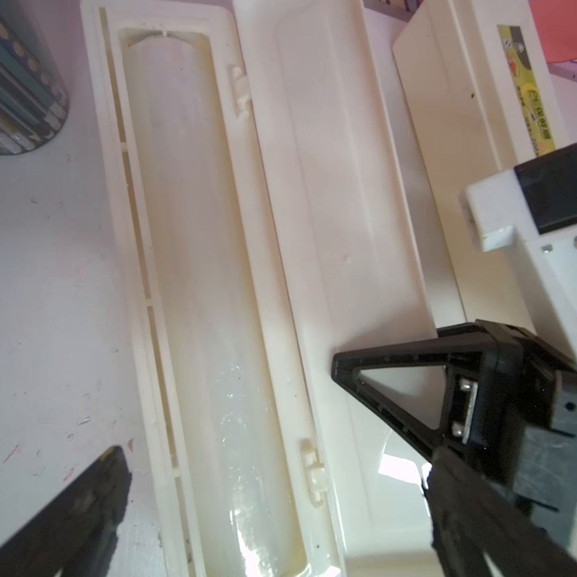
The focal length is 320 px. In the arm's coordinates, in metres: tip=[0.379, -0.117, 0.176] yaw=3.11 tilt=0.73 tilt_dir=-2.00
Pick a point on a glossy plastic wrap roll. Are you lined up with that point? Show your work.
Glossy plastic wrap roll: pixel (210, 301)
Going straight down, the gripper lands at: (205, 396)
Gap right in the picture ≈ -0.006 m
Gap up in the picture ≈ 0.059 m
Picture right, in the arm's axes = (cos(yaw), sin(yaw)) = (cos(3.11), sin(3.11)) = (-1.000, 0.032)
Picture up, in the arm's axes = (-sin(yaw), cos(yaw)) = (-0.032, -1.000)
Move = gap right · picture right + gap up · picture up = -0.006 · (-1.000, 0.032) + 0.059 · (-0.032, -1.000) = (0.004, -0.059) m
Goal = tip + move = (0.379, -0.117) + (0.004, -0.059) = (0.383, -0.176) m
Length of the move = √(0.004² + (-0.059)²) = 0.059 m
Lined up (within 0.02 m)? 0.059 ≥ 0.02, so no
